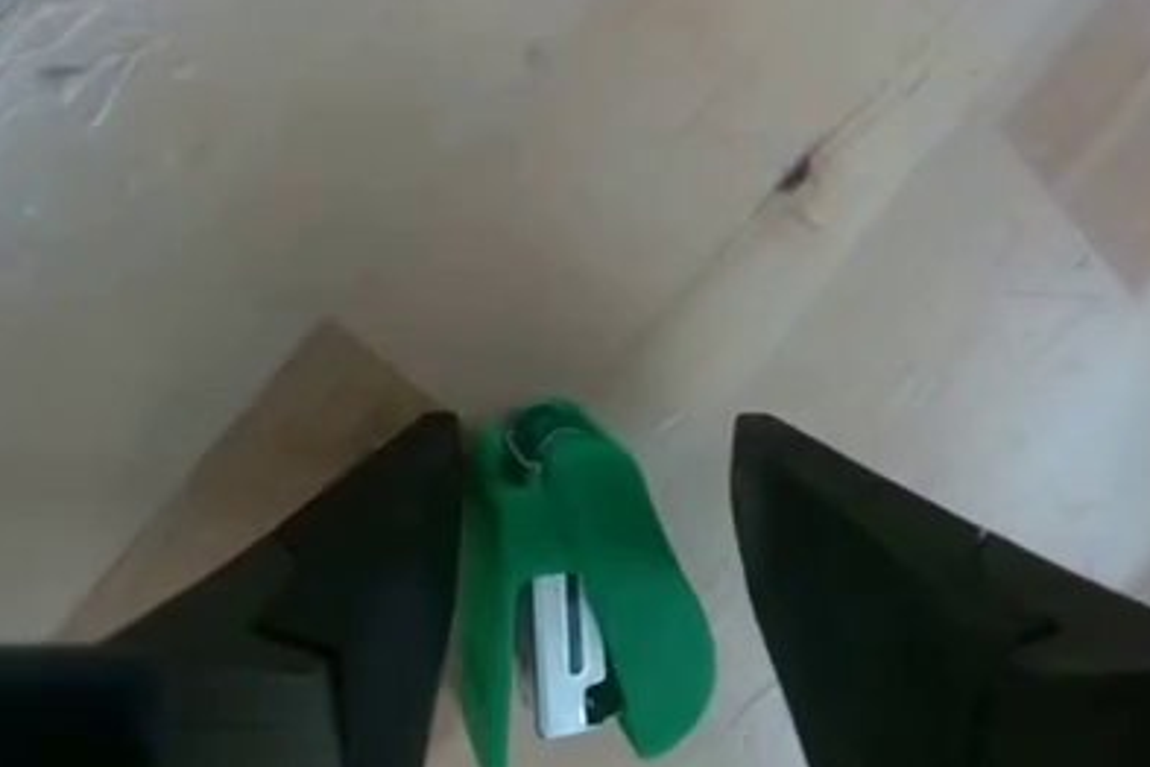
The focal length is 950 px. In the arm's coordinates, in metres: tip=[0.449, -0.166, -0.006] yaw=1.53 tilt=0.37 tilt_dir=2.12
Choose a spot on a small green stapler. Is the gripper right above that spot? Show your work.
Small green stapler: pixel (580, 613)
Going straight down, the gripper lands at: (603, 453)
Gap right in the image: about -0.006 m
Gap up in the image: about -0.014 m
Image right, in the arm's axes = (cos(yaw), sin(yaw)) = (cos(1.53), sin(1.53)) = (0.041, 0.999)
Image up, in the arm's axes = (-sin(yaw), cos(yaw)) = (-0.999, 0.041)
Move = gap right * image right + gap up * image up = -0.006 * (0.041, 0.999) + (-0.014) * (-0.999, 0.041) = (0.014, -0.007) m
New position = tip + move = (0.449, -0.166) + (0.014, -0.007) = (0.463, -0.173) m
Distance to move = sqrt(0.014^2 + (-0.007)^2) = 0.016 m
Lined up (within 0.02 m)? 0.016 < 0.02, so yes
